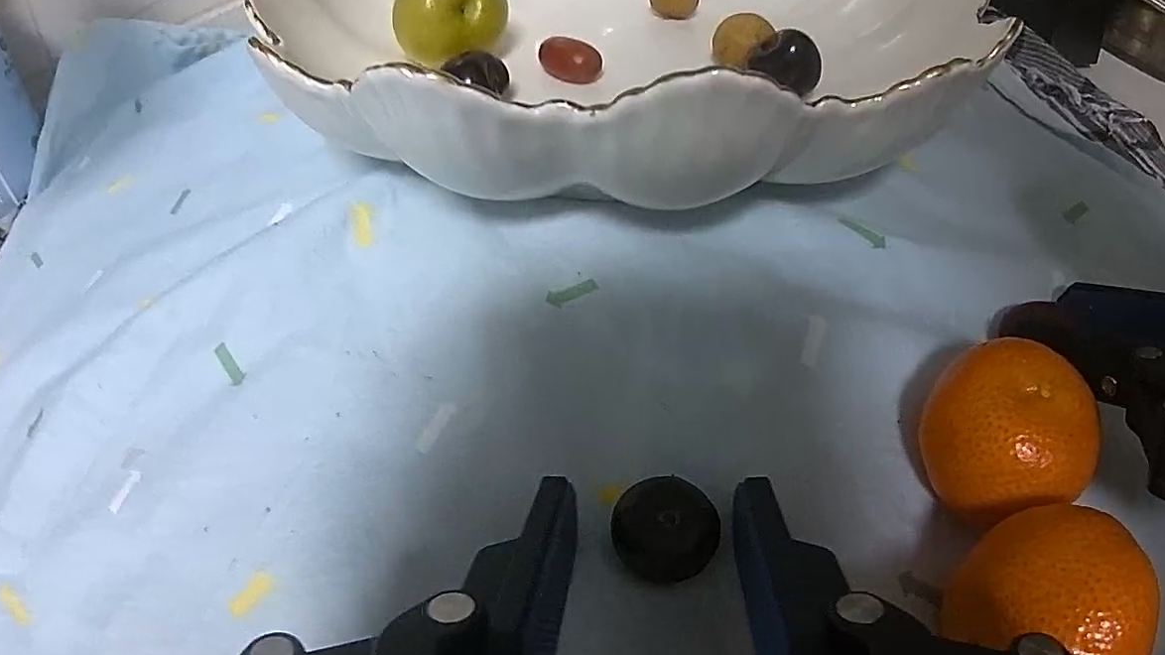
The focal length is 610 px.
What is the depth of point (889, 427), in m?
0.139
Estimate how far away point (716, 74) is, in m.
0.103
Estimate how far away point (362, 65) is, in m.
0.204
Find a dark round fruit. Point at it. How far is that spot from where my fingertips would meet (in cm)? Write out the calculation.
Where the fingertips would meet: pixel (652, 498), depth ≈ 13.1 cm
Dark round fruit: pixel (663, 522), depth ≈ 11.5 cm
Forward = object depth - fingertip depth = 11.5 - 13.1 = -1.6 cm
Right of the fingertips ≈ 0.2 cm
Down from the fingertips ≈ 0.1 cm
Distance = √(forward² + right² + down²) = √((-1.6)² + 0.2² + 0.1²) = 1.6 cm
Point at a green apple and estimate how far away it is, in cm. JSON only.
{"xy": [449, 7], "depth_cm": 19.9}
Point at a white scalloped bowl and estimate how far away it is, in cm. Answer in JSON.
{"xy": [669, 132], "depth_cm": 11.9}
